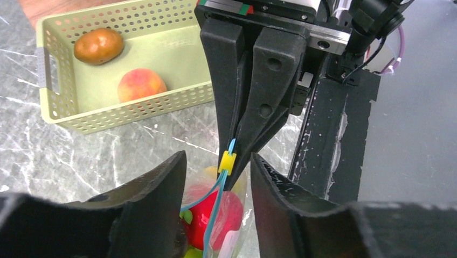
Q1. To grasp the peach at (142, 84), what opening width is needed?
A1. 7.2 centimeters.

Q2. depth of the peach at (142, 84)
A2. 37.8 centimeters.

